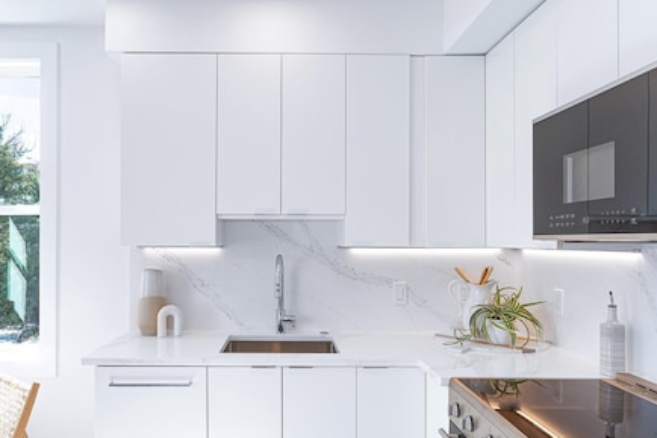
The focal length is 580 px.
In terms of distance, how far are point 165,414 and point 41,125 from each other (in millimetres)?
1718

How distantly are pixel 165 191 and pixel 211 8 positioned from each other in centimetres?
88

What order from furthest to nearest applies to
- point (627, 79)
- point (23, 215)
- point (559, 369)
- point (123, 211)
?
point (23, 215) > point (123, 211) > point (559, 369) > point (627, 79)

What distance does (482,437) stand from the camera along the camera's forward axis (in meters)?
1.66

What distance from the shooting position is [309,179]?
2.73m

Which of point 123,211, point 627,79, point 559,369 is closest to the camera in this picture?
point 627,79

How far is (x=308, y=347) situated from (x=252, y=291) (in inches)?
16.4

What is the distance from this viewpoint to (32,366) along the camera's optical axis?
2938mm

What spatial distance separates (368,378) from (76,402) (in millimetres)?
1670

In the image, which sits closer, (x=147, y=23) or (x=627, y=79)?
(x=627, y=79)

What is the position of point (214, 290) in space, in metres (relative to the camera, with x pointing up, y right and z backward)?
(-0.37, -0.60, -2.97)

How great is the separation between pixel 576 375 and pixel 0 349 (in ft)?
9.42

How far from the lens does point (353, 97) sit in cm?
276

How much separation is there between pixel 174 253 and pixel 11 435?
44.2 inches

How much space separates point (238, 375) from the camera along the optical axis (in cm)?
229

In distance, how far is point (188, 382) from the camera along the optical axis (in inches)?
88.8

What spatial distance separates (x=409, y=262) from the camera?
10.0 feet

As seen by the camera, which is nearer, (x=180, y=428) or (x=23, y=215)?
(x=180, y=428)

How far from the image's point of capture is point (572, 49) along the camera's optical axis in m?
1.96

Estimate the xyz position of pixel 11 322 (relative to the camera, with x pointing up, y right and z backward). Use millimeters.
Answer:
(-576, -1780, -3077)

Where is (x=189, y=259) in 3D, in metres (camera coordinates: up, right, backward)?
(-0.22, -0.73, -2.96)

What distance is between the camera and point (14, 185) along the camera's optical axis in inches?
123

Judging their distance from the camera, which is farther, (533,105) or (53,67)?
(53,67)
